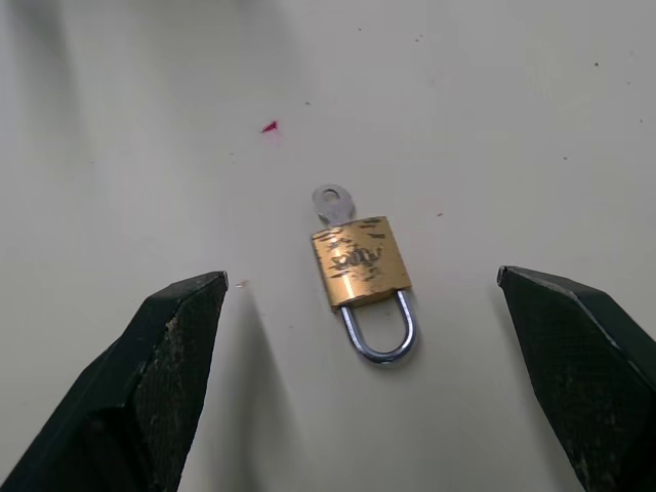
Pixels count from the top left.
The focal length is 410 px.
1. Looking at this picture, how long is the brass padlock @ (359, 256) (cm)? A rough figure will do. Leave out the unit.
6
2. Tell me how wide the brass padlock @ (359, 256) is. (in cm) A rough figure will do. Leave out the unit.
2
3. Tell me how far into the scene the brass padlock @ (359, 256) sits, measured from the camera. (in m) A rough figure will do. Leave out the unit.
0.11
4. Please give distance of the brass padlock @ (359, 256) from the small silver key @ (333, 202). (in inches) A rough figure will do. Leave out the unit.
1
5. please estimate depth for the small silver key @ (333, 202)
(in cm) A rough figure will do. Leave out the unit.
13
